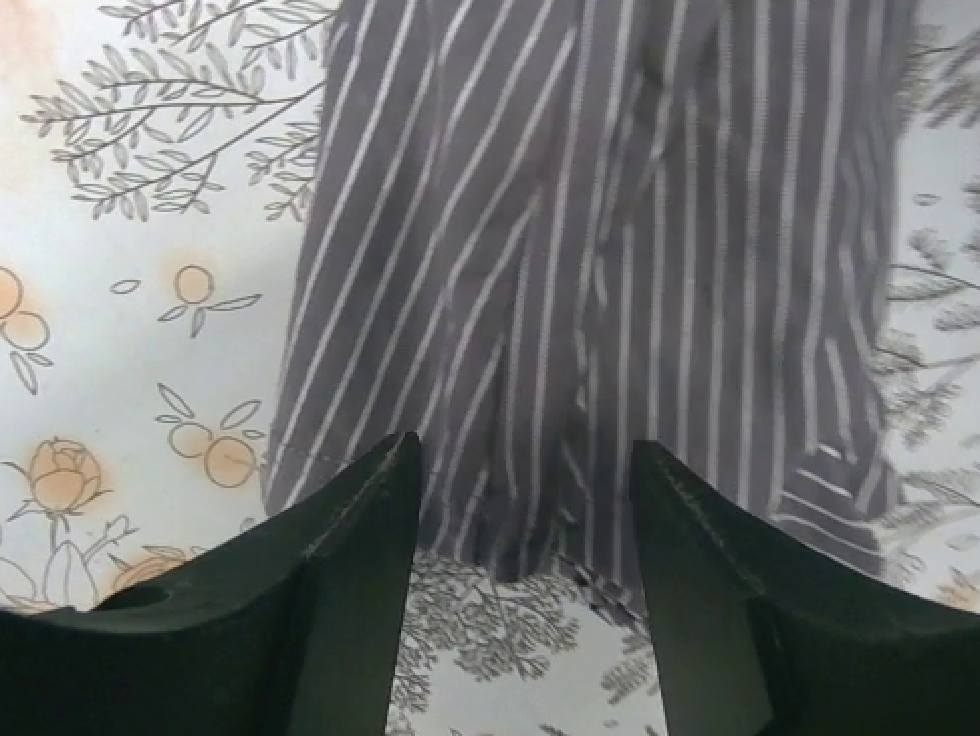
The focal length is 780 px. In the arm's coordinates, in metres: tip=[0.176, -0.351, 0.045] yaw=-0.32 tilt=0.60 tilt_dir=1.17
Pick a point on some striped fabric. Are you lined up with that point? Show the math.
Striped fabric: at (600, 229)
Spot straight below the gripper: (519, 429)
Error right in the picture ≈ 0.016 m
Error up in the picture ≈ 0.042 m
Picture right, in the arm's axes = (cos(yaw), sin(yaw)) = (cos(-0.32), sin(-0.32)) = (0.949, -0.315)
Picture up, in the arm's axes = (-sin(yaw), cos(yaw)) = (0.315, 0.949)
Move = error right × picture right + error up × picture up = 0.016 × (0.949, -0.315) + 0.042 × (0.315, 0.949) = (0.028, 0.035) m
New position = tip + move = (0.176, -0.351) + (0.028, 0.035) = (0.204, -0.316) m
Length of the move = √(0.028² + 0.035²) = 0.045 m
Lined up (within 0.02 m)? 0.045 ≥ 0.02, so no
